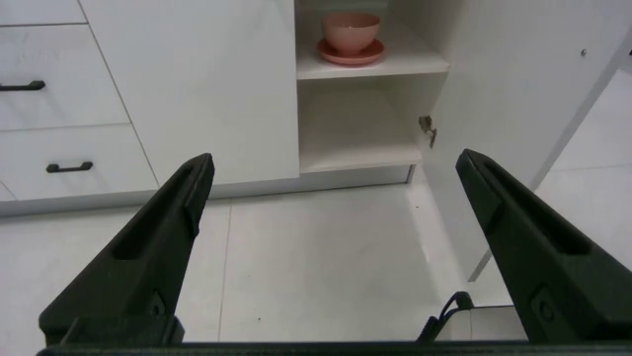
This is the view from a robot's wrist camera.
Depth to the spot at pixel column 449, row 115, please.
About 79.5 centimetres.
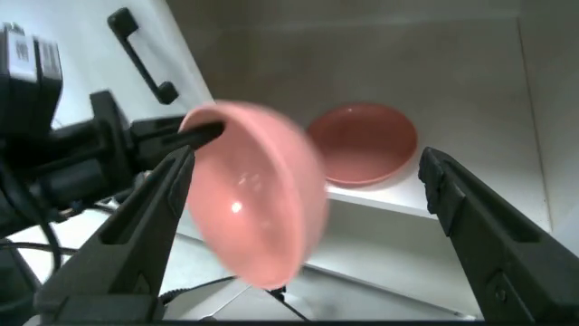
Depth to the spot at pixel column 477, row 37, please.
About 50.7 centimetres.
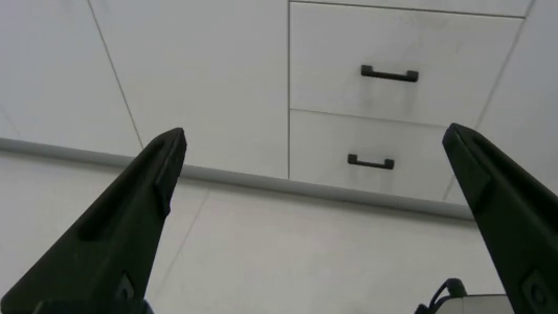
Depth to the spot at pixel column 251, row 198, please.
About 91.3 centimetres.
